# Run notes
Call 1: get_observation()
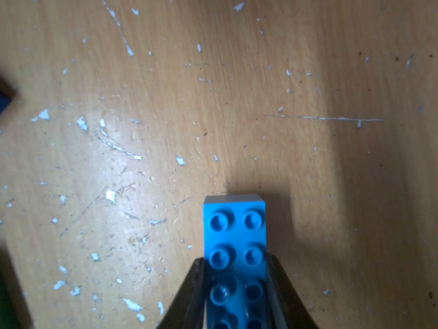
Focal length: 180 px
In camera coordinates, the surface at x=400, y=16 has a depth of 4.8 inches.
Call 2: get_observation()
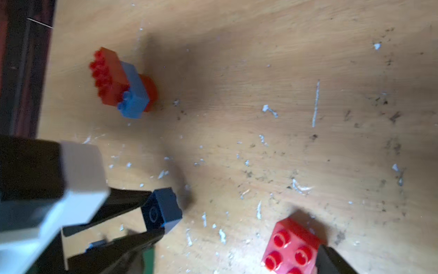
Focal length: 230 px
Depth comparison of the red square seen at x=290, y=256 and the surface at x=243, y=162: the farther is the surface at x=243, y=162.
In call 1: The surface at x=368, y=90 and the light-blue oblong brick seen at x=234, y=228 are 5.1 inches apart.
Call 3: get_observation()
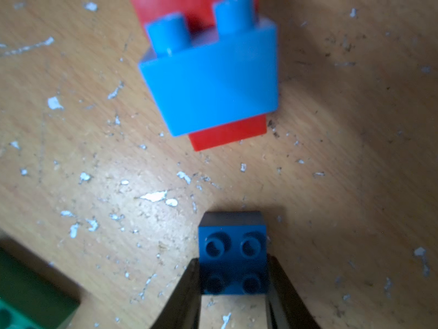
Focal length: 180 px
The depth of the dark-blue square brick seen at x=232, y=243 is 3.3 inches.
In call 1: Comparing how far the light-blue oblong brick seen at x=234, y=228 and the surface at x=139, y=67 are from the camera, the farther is the surface at x=139, y=67.
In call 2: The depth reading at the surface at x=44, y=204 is 4.3 inches.
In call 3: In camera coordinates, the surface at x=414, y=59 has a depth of 3.5 inches.
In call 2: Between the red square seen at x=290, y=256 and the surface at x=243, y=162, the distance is 3.0 inches.
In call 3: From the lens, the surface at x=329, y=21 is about 3.6 inches away.
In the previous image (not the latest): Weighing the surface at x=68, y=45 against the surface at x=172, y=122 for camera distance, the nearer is the surface at x=172, y=122.
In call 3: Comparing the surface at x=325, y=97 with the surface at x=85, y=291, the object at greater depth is the surface at x=85, y=291.
